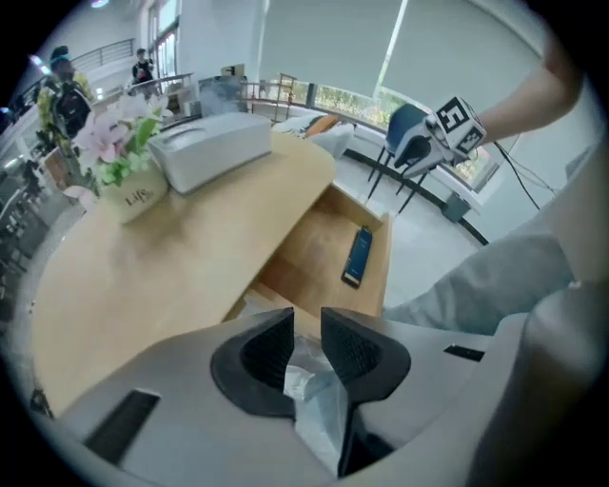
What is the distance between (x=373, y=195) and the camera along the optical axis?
1210 millimetres

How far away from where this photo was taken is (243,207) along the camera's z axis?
0.225 metres

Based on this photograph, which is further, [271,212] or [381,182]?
[381,182]

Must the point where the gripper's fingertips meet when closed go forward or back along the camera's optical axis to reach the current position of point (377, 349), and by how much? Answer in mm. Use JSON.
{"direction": "back", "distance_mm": 51}

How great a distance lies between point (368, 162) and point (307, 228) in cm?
175.6

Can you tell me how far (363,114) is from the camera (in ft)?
4.766

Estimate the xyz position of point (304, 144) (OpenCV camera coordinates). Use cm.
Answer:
(0.1, -32.8, 44.0)

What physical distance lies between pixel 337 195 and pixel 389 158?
2.834 ft

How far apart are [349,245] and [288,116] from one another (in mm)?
2137

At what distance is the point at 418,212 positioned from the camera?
4.018 feet

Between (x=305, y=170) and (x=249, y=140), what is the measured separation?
5.83 inches

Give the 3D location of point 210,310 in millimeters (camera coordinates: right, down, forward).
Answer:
(-103, 78, 133)

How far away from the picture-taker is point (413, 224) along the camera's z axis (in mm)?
1087

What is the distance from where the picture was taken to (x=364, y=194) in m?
1.198

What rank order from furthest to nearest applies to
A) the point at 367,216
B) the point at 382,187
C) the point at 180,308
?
the point at 382,187 → the point at 367,216 → the point at 180,308

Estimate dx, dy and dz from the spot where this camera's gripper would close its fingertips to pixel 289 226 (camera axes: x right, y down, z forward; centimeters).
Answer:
(-3.1, -7.3, 11.0)

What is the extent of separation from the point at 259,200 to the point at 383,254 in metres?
0.297

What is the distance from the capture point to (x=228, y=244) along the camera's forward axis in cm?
18.3

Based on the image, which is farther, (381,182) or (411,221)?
(381,182)

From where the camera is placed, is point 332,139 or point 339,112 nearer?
point 332,139

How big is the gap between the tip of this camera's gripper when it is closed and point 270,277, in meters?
0.194

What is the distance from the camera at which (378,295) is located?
0.836ft

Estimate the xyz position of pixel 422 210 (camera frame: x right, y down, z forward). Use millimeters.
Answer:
(1268, -312, 1274)

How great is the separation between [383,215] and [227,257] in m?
0.442

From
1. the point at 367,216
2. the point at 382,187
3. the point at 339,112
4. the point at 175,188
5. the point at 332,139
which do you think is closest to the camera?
the point at 175,188

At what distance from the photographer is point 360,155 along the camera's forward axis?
1605 millimetres

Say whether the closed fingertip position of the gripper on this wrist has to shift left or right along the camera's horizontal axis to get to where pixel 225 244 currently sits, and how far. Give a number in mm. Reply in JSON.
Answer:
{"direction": "left", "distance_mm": 116}
